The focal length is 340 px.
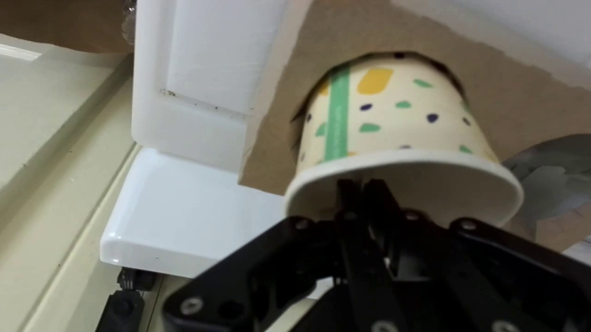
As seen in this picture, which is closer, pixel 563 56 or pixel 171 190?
pixel 563 56

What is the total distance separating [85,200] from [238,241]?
174 mm

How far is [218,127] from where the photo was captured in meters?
0.256

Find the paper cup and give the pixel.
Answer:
[397,115]

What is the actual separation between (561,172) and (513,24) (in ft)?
0.311

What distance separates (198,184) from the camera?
0.909 feet

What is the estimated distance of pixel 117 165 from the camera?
1.219 ft

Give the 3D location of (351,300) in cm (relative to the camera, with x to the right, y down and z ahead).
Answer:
(1.2, 3.1, 7.7)

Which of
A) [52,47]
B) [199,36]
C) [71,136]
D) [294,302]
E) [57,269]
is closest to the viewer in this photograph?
[294,302]

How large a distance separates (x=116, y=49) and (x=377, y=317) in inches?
17.62

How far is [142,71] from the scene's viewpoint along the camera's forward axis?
22.0 cm

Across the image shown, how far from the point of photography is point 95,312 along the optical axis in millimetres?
252

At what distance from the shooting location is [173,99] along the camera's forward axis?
0.237 m

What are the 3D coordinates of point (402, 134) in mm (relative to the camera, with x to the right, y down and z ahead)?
(39, -12, 126)

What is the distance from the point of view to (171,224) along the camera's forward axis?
249 mm

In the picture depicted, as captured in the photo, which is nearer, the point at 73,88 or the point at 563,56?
the point at 563,56

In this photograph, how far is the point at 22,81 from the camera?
1.295 feet

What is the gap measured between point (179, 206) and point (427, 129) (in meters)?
0.198
